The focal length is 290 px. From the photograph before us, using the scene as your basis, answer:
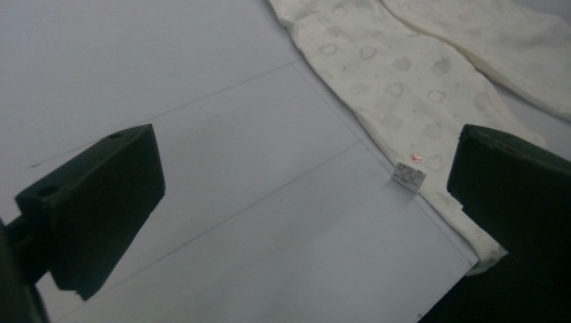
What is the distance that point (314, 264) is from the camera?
169mm

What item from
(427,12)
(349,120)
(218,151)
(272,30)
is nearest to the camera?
(218,151)

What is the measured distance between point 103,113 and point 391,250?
0.699 feet

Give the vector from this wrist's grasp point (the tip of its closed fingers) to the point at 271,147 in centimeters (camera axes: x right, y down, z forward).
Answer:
(-1.5, -0.5, 9.8)

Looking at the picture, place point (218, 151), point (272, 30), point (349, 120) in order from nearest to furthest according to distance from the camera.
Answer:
point (218, 151) → point (349, 120) → point (272, 30)

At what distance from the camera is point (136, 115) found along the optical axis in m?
0.205

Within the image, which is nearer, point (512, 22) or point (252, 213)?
point (252, 213)

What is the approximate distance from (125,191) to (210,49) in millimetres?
207

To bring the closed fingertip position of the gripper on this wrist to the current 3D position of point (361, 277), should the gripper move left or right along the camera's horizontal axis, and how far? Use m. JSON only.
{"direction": "right", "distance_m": 0.039}

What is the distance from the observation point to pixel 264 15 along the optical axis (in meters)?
0.280

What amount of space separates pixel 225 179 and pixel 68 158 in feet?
0.327

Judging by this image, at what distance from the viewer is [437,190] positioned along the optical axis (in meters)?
0.201

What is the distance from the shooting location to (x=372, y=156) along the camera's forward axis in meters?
0.212

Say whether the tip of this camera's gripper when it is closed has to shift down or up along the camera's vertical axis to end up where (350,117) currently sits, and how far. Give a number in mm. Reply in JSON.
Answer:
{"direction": "up", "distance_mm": 30}

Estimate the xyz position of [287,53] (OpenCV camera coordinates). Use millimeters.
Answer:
(2, -96, 257)

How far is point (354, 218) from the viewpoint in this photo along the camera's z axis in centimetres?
18.6

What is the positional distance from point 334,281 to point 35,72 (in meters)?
0.256

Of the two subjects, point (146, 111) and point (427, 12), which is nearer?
point (146, 111)

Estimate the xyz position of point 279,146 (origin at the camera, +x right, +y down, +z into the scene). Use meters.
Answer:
(-0.004, -0.011, 0.207)

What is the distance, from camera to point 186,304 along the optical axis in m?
0.150

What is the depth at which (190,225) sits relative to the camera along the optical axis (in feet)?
0.562

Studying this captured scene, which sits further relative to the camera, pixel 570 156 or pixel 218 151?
pixel 570 156

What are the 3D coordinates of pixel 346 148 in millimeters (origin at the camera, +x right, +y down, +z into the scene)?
(44, -9, 213)

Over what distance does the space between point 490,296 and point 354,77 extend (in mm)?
180

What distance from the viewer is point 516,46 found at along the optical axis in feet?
0.957

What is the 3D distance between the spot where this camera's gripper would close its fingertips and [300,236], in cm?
8.5

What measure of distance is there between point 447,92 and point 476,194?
205 mm
